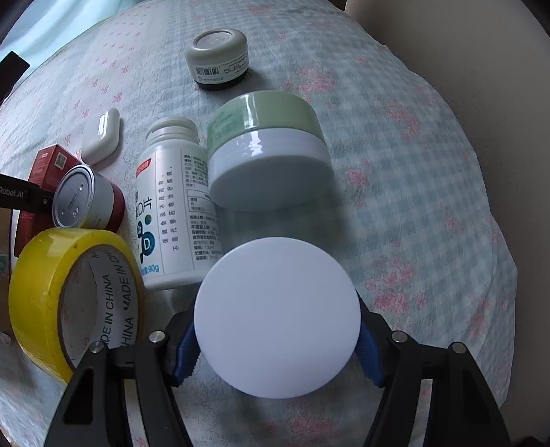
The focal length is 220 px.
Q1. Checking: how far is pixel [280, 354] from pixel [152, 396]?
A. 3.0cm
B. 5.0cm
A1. B

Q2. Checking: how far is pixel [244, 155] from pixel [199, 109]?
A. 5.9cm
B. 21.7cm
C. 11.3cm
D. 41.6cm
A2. C

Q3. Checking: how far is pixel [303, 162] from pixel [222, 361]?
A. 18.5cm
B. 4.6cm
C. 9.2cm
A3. C

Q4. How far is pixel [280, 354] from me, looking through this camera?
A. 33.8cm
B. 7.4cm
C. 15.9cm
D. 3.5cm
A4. B

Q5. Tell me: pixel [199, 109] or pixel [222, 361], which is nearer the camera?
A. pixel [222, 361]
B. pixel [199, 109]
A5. A

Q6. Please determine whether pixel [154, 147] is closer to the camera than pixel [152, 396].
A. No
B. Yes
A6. A

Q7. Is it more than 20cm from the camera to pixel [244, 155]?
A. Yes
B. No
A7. B

